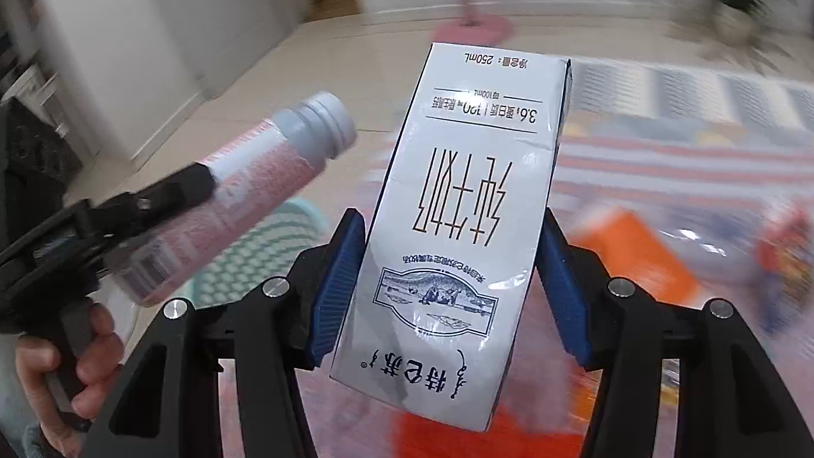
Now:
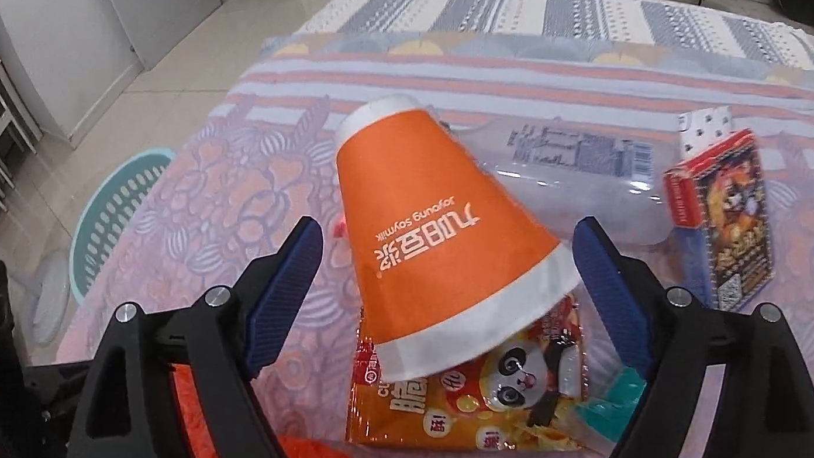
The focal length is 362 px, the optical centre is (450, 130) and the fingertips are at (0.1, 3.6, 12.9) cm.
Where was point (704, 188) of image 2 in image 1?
[779, 247]
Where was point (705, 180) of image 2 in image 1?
[781, 244]
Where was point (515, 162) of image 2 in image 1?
[671, 233]
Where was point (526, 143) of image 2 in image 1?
[675, 219]
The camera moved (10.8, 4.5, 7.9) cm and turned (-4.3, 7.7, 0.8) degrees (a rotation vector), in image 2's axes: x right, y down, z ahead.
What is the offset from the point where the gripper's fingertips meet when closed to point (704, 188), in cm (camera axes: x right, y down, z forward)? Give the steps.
Match in image 1: (779, 247)
Lens distortion: too large to triangulate
Depth by eye ≈ 12.8 cm
Right of the camera ≈ 11.1 cm
Down from the camera ≈ 2.5 cm
From the fingertips = (right, down, depth) − fingertips = (11.1, 2.5, 12.8) − (0.1, 3.6, 12.9) = (11.0, -1.1, -0.1) cm
Would closing now pinch that exact spot? no
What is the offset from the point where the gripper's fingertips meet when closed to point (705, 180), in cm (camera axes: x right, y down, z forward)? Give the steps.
Match in image 1: (781, 244)
Lens distortion: too large to triangulate
Depth by eye ≈ 12.9 cm
Right of the camera ≈ 11.2 cm
Down from the camera ≈ 2.2 cm
From the fingertips = (right, down, depth) − fingertips = (11.2, 2.2, 12.9) − (0.1, 3.6, 12.9) = (11.1, -1.4, 0.0) cm
Would closing now pinch that exact spot? no
